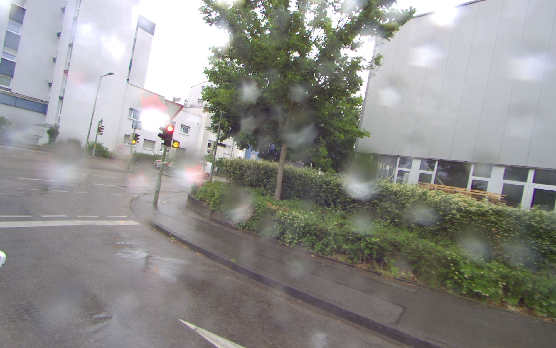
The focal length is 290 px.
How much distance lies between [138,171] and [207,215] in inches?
824

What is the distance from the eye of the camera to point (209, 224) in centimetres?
873

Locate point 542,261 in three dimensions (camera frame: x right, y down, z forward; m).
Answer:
(4.47, 1.42, 4.85)

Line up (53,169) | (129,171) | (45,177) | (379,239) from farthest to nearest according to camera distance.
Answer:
(129,171) > (53,169) > (45,177) > (379,239)

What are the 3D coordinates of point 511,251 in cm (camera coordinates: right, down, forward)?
(427, 136, 526)

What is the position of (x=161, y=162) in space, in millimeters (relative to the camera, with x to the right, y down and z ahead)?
(-13125, -1237, 32724)

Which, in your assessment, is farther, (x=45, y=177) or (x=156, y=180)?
(x=156, y=180)

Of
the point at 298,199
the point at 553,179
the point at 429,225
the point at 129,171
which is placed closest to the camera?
the point at 429,225

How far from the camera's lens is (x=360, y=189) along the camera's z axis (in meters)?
7.55

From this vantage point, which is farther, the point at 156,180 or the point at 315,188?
the point at 156,180

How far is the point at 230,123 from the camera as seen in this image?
1833 cm

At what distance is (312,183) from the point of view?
356 inches

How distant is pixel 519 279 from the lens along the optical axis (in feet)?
15.3

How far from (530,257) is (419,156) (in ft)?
37.5

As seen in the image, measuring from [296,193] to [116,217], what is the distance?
17.6 ft

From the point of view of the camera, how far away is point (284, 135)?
952 cm

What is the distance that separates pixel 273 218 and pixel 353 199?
7.21ft

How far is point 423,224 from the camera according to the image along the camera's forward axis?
6.50 meters

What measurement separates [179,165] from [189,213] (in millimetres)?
21387

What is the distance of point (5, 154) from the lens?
2016 cm

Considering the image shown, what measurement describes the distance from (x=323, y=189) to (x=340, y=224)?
1.79 m

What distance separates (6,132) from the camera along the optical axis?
91.5 ft
